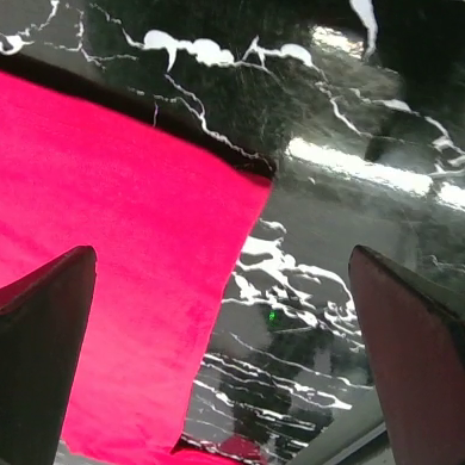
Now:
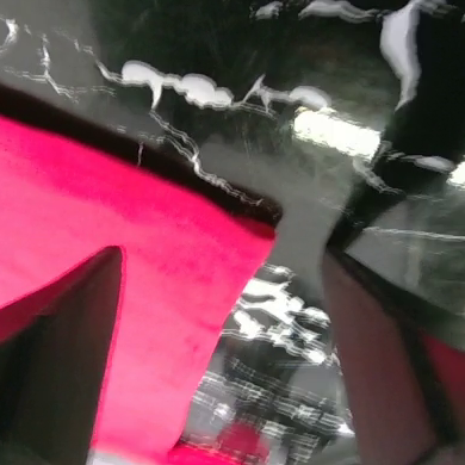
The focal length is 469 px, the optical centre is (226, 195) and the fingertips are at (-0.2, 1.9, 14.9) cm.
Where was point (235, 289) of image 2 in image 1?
[235, 248]
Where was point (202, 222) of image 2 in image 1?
[207, 177]
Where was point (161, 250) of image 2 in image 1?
[170, 210]
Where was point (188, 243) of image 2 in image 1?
[194, 200]
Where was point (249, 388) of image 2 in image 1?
[249, 364]
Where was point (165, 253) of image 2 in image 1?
[173, 212]
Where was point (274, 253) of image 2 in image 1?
[270, 206]
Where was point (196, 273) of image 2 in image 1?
[200, 233]
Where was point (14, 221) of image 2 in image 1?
[37, 193]
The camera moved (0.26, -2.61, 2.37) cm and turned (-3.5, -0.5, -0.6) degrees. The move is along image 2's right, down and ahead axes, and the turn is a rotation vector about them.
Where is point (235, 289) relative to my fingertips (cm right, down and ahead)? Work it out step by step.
Same point in image 1: (235, 248)
Lens distortion: small
Corrected for the turn = (235, 248) rotated by (3.5, 0.5, 0.6) degrees = (239, 219)
Shift in y = 219 - 289 = -70 px
Pixels from centre = 219 - 195 = 24 px
Depth = (focal length * move down - pixels from centre * move ahead) / shift = (469 * (-2.61) - 24 * 2.37) / (-70) = (-1224.09 - 56.88) / (-70) = -1280.97 / (-70) = 18.3 cm
Right of the camera = (x - centre x) * depth / focal length = (235 - 226) * 18.3 / 469 = 0.4 cm
Down from the camera = (y - centre y) * depth / focal length = (289 - 195) * 18.3 / 469 = 3.7 cm
Offset = (right, down, depth) - fingertips = (0.4, 3.7, 18.3) - (-0.2, 1.9, 14.9) = (0.6, 1.8, 3.4) cm
Between the fingers? no
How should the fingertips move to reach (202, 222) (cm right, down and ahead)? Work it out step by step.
Same point in image 1: (207, 177)
Lens distortion: small
Corrected for the turn = (207, 177) rotated by (3.5, 0.5, 0.6) degrees = (211, 148)
Shift in y = 148 - 222 = -74 px
Pixels from centre = 148 - 195 = -47 px
Depth = (focal length * move down - pixels from centre * move ahead) / shift = (469 * (-2.61) - (-47) * 2.37) / (-74) = (-1224.09 - (-111.39)) / (-74) = -1112.7 / (-74) = 15.0 cm
Right of the camera = (x - centre x) * depth / focal length = (202 - 226) * 15.0 / 469 = -0.8 cm
Down from the camera = (y - centre y) * depth / focal length = (222 - 195) * 15.0 / 469 = 0.9 cm
Offset = (right, down, depth) - fingertips = (-0.8, 0.9, 15.0) - (-0.2, 1.9, 14.9) = (-0.6, -1.0, 0.1) cm
Between the fingers? maybe
